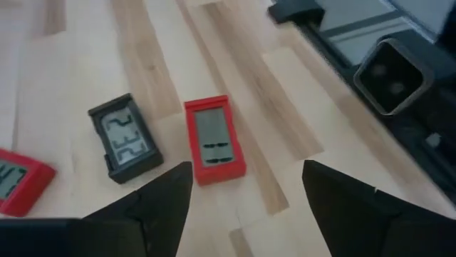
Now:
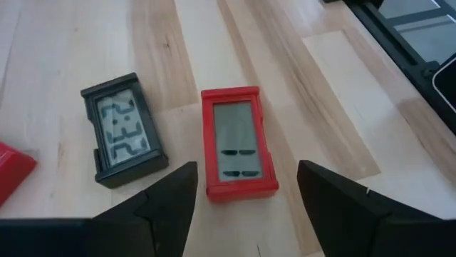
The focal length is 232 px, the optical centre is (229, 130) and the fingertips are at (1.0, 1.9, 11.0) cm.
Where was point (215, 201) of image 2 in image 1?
[201, 181]
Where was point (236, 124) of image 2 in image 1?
[212, 125]
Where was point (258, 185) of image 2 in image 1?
[232, 167]
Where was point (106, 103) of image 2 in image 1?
[109, 119]
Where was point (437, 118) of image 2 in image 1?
[364, 109]
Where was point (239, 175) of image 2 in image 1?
[217, 161]
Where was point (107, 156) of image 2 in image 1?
[115, 159]
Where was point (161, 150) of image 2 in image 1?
[156, 150]
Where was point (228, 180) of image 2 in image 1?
[209, 165]
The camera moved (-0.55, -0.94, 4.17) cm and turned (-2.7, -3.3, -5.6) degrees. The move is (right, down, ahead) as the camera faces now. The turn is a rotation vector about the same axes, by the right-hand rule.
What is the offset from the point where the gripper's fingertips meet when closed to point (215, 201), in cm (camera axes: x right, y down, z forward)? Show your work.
Match in image 1: (201, 181)
Lens distortion: small
Without the rotation = (201, 181) rotated by (2.7, 3.3, 5.6) degrees = (210, 167)
Shift in y = 167 − 201 = -34 px
Pixels from centre = 167 − 130 = 37 px
Depth = (focal length × move down − pixels from centre × move ahead) / shift = (232 × (-0.94) − 37 × 4.17) / (-34) = (-218.08 − 154.29) / (-34) = -372.37 / (-34) = 11.0 cm
Right of the camera = (x − centre x) × depth / focal length = (215 − 229) × 11.0 / 232 = -0.7 cm
Down from the camera = (y − centre y) × depth / focal length = (201 − 130) × 11.0 / 232 = 3.4 cm
Offset = (right, down, depth) − fingertips = (-0.7, 3.4, 11.0) − (1.0, 1.9, 11.0) = (-1.7, 1.5, 0.0) cm
Between the fingers? maybe
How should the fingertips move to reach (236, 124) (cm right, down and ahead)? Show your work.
Match in image 1: (212, 125)
Lens distortion: small
Without the rotation = (212, 125) rotated by (2.7, 3.3, 5.6) degrees = (226, 113)
Shift in y = 113 − 124 = -11 px
Pixels from centre = 113 − 130 = -17 px
Depth = (focal length × move down − pixels from centre × move ahead) / shift = (232 × (-0.94) − (-17) × 4.17) / (-11) = (-218.08 − (-70.89)) / (-11) = -147.19 / (-11) = 13.4 cm
Right of the camera = (x − centre x) × depth / focal length = (236 − 229) × 13.4 / 232 = 0.4 cm
Down from the camera = (y − centre y) × depth / focal length = (124 − 130) × 13.4 / 232 = -0.3 cm
Offset = (right, down, depth) − fingertips = (0.4, -0.3, 13.4) − (1.0, 1.9, 11.0) = (-0.6, -2.2, 2.4) cm
Between the fingers? no
